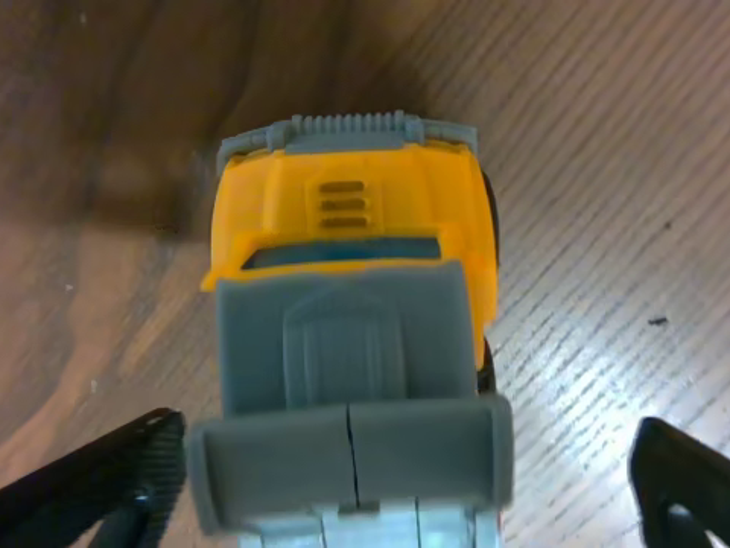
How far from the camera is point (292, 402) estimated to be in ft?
0.234

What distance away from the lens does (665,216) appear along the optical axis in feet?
0.429

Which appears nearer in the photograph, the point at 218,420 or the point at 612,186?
the point at 218,420

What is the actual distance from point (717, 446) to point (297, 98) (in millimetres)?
170

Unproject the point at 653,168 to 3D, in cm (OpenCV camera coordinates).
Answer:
(7.8, -2.9, 12.7)

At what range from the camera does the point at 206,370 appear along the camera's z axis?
14.9 cm

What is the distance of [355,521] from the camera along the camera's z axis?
0.071 meters

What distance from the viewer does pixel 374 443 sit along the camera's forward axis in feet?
0.221

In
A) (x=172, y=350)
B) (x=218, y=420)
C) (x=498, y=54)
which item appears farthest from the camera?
(x=172, y=350)

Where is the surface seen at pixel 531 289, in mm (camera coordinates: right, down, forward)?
(48, 5, 139)

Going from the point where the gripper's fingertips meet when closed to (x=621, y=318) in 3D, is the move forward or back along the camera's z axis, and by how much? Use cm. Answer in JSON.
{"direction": "forward", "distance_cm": 4.6}

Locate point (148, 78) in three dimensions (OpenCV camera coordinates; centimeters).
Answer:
(-5.3, -4.8, 12.4)

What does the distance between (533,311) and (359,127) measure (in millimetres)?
77

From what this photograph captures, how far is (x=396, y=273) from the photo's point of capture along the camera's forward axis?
0.073 metres

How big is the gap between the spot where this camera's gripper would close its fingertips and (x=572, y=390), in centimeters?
7.9

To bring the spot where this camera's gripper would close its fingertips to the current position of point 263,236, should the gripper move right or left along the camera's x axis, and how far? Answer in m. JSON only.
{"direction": "left", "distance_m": 0.024}

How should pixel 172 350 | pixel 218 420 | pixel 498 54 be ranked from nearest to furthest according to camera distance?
1. pixel 218 420
2. pixel 498 54
3. pixel 172 350

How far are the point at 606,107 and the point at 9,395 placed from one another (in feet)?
0.614

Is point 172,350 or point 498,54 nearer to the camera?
point 498,54

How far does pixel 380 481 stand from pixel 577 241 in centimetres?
9.5

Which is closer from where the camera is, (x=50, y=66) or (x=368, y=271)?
(x=368, y=271)

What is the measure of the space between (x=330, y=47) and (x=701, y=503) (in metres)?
0.119

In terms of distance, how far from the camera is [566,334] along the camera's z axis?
0.468ft

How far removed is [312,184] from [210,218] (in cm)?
5.7

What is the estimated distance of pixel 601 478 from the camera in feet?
0.520

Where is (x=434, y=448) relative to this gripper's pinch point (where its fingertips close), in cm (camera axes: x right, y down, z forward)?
(0.2, -1.1, -2.8)

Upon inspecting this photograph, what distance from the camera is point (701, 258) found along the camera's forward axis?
0.440 ft
